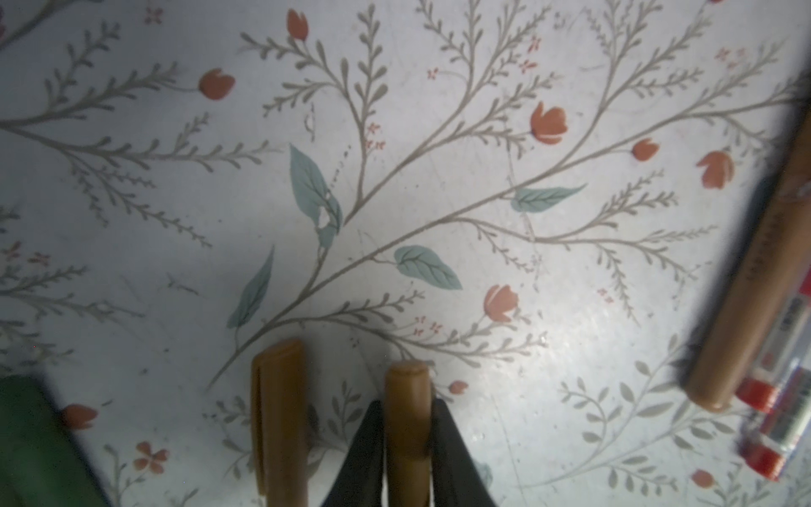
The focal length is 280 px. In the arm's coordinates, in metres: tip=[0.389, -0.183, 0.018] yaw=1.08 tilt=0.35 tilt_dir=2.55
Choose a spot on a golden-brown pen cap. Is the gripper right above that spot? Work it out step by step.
Golden-brown pen cap: at (406, 421)
Spot straight below the gripper: (405, 414)
Offset right in the image ≈ 0.000 m
Offset up in the image ≈ 0.010 m, after correcting for the viewing angle (in raw pixels, the point is below the landing spot)
Image right, in the arm's axes = (cos(yaw), sin(yaw)) = (cos(1.08), sin(1.08)) = (0.471, 0.882)
Image up, in the arm's axes = (-sin(yaw), cos(yaw)) = (-0.882, 0.471)
Move = offset right × image right + offset up × image up = 0.000 × (0.471, 0.882) + 0.010 × (-0.882, 0.471) = (-0.009, 0.005) m
Goal = tip + move = (0.389, -0.183) + (-0.009, 0.005) = (0.380, -0.178) m
Distance to move = √((-0.009)² + 0.005²) = 0.010 m
Lined up (within 0.02 m)? 0.010 < 0.02, so yes
